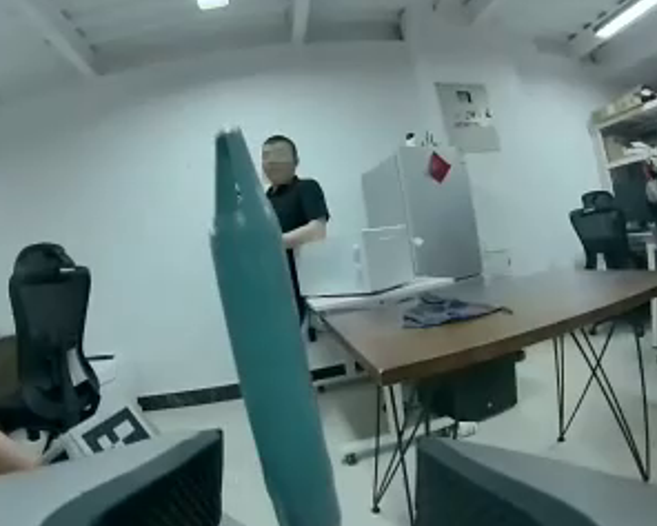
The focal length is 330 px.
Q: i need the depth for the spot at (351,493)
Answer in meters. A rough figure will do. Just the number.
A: 1.2
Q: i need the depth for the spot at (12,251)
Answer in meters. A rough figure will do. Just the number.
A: 2.0
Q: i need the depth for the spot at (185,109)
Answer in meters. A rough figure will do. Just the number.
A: 2.3
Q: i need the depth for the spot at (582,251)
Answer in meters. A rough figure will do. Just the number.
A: 2.6
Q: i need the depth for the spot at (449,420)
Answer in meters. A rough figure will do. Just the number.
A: 1.5
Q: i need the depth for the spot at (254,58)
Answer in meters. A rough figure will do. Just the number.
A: 2.4
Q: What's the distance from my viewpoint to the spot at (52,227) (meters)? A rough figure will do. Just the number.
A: 2.1
